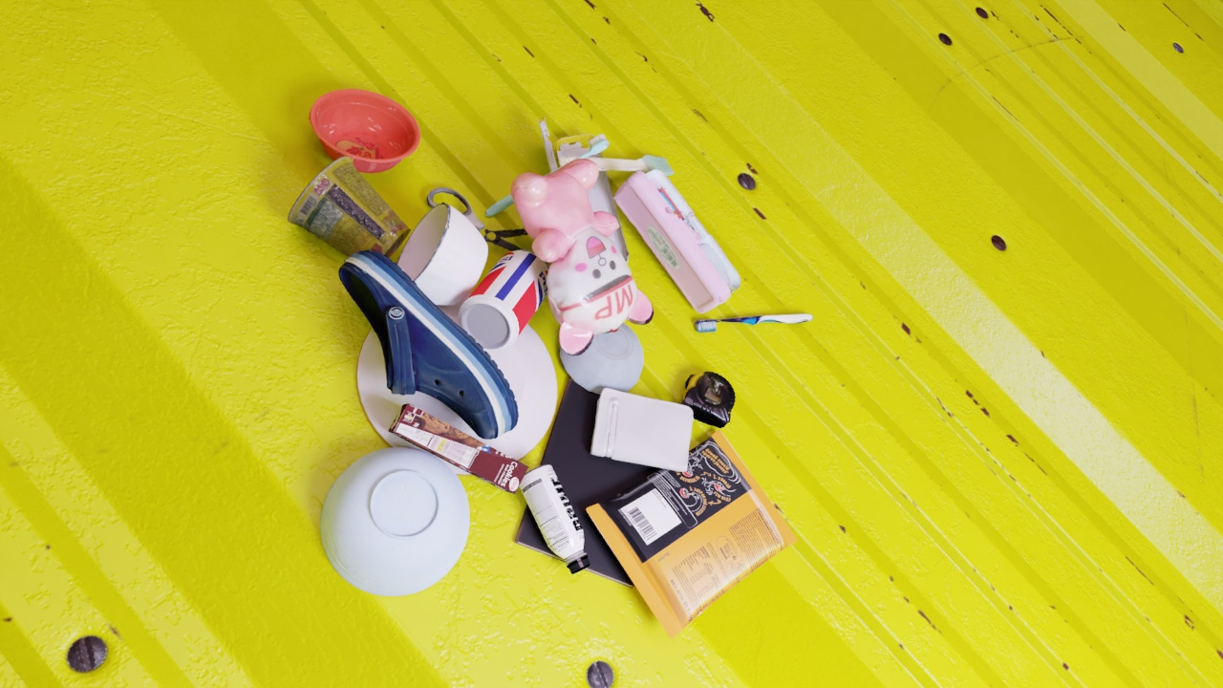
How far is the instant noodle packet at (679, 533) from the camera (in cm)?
99.4
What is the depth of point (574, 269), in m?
0.969
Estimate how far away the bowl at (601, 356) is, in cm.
105.5
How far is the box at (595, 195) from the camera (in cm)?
113.3
